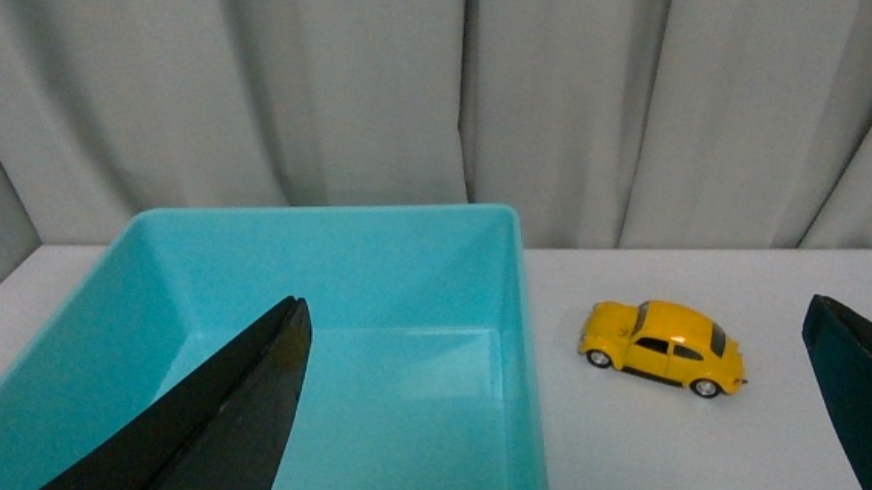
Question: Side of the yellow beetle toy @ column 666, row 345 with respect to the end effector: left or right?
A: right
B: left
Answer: A: right

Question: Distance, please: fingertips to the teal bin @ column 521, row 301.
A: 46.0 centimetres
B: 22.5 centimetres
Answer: B: 22.5 centimetres

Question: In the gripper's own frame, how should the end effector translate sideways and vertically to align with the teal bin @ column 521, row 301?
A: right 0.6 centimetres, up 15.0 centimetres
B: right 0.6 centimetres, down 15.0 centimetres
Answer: B: right 0.6 centimetres, down 15.0 centimetres

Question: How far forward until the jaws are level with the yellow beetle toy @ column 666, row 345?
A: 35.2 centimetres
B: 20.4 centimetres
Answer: B: 20.4 centimetres

